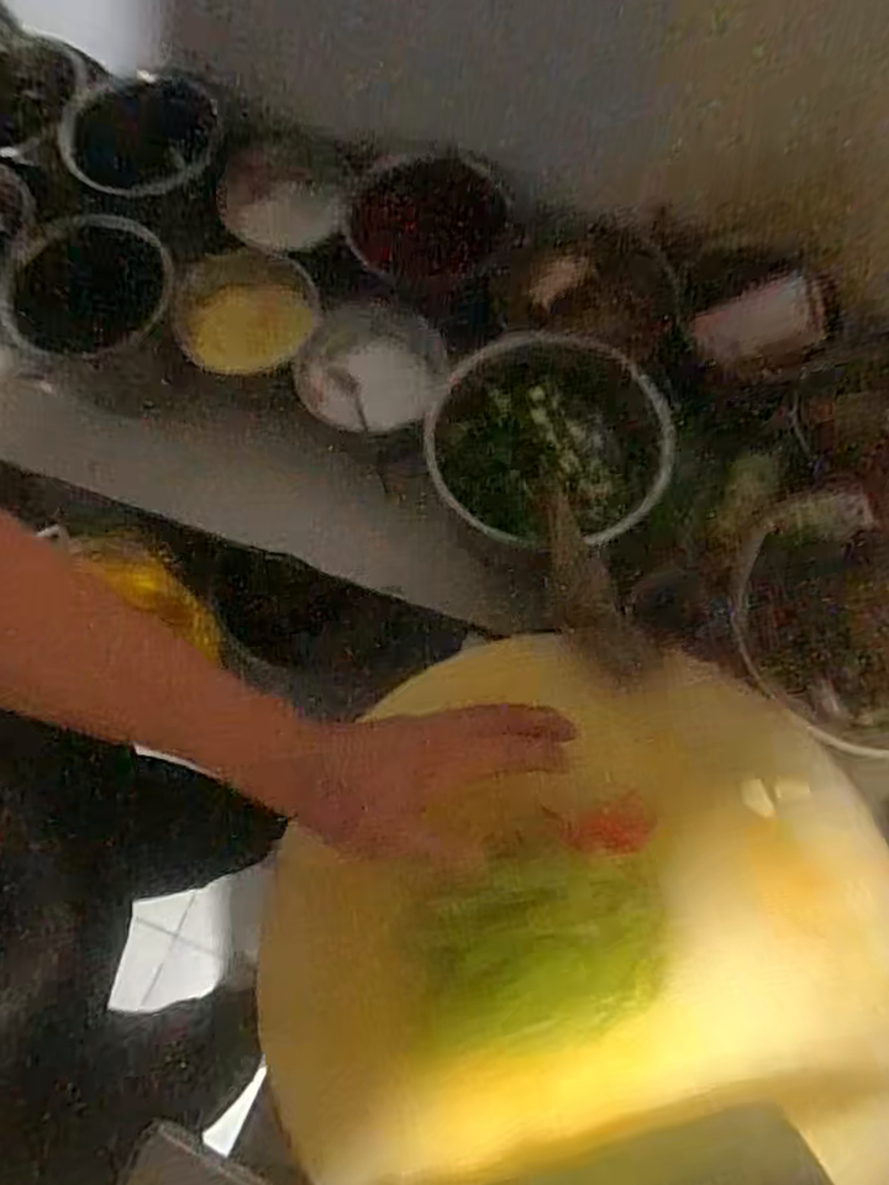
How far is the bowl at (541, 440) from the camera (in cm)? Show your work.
Endpoints: (423, 440), (675, 440)
Physical size ≈ 18.7 cm
Size in pixels = 675 − 423 = 252 px
Focal length ≈ 780 px
Depth = focal length × physical size ÷ size in pixels = 780 × 18.7 ÷ 252 = 57.9 cm
